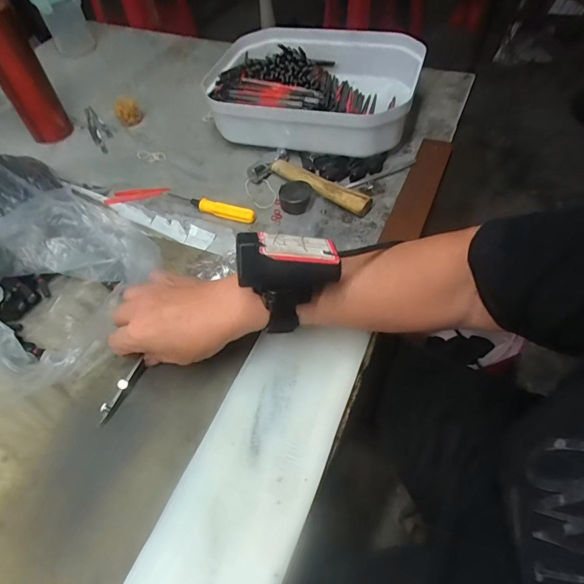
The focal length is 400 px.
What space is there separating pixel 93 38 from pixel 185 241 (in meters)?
0.622

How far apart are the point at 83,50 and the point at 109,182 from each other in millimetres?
428

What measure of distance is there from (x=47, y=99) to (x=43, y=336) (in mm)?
376

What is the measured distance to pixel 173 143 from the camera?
0.579 metres

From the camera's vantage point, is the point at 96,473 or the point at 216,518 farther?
the point at 96,473

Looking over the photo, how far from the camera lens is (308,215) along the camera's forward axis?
0.457 m

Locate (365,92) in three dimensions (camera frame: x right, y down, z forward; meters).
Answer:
(0.113, -0.305, 0.613)

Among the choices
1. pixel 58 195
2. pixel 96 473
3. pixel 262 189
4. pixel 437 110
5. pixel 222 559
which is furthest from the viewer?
pixel 437 110

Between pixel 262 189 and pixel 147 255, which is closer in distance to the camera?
pixel 147 255

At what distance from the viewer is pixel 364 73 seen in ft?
2.028

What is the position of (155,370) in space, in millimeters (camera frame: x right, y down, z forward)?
(-118, 68, 346)

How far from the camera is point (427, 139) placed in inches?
20.93

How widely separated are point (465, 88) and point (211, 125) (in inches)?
15.19

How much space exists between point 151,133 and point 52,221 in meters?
0.263

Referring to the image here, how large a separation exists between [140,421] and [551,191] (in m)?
1.468

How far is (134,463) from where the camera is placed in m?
0.310

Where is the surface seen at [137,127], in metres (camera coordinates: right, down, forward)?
(-0.236, -0.252, 0.611)

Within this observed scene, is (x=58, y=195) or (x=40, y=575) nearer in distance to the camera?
(x=40, y=575)

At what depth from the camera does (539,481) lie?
0.208 metres

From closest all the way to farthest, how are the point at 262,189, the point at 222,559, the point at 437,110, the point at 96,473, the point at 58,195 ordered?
the point at 222,559
the point at 96,473
the point at 58,195
the point at 262,189
the point at 437,110

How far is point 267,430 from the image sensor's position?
1.032 feet

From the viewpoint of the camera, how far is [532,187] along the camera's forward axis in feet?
4.544

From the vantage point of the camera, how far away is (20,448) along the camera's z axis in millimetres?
331
